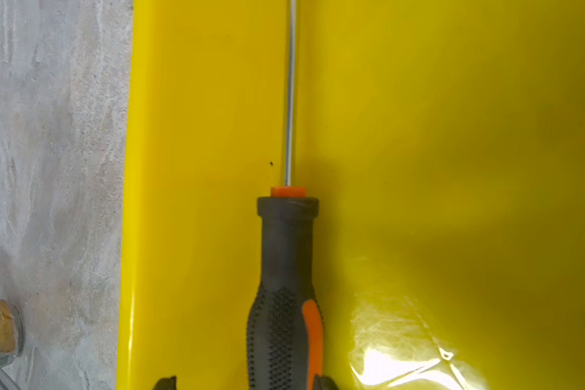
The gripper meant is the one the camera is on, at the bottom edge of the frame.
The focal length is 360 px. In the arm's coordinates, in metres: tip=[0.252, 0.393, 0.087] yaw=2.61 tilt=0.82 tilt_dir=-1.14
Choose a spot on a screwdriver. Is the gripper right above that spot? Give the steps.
Screwdriver: at (286, 291)
Spot straight below the gripper: (329, 332)
Gap right in the image: about -0.012 m
Gap up in the image: about 0.014 m
Image right, in the arm's axes = (cos(yaw), sin(yaw)) = (cos(2.61), sin(2.61)) = (-0.862, 0.507)
Image up, in the arm's axes = (-sin(yaw), cos(yaw)) = (-0.507, -0.862)
Move = gap right * image right + gap up * image up = -0.012 * (-0.862, 0.507) + 0.014 * (-0.507, -0.862) = (0.003, -0.018) m
New position = tip + move = (0.252, 0.393) + (0.003, -0.018) = (0.255, 0.375) m
Length of the move = sqrt(0.003^2 + (-0.018)^2) = 0.018 m
Lined up (within 0.02 m)? 0.018 < 0.02, so yes
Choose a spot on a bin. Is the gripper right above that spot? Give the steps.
Bin: at (527, 97)
Spot straight below the gripper: (329, 332)
Gap right in the image: about 0.052 m
Gap up in the image: about 0.073 m
Image right, in the arm's axes = (cos(yaw), sin(yaw)) = (cos(2.61), sin(2.61)) = (-0.862, 0.507)
Image up, in the arm's axes = (-sin(yaw), cos(yaw)) = (-0.507, -0.862)
Move = gap right * image right + gap up * image up = 0.052 * (-0.862, 0.507) + 0.073 * (-0.507, -0.862) = (-0.082, -0.037) m
New position = tip + move = (0.252, 0.393) + (-0.082, -0.037) = (0.170, 0.356) m
Length of the move = sqrt((-0.082)^2 + (-0.037)^2) = 0.090 m
Lined up (within 0.02 m)? 0.090 >= 0.02, so no
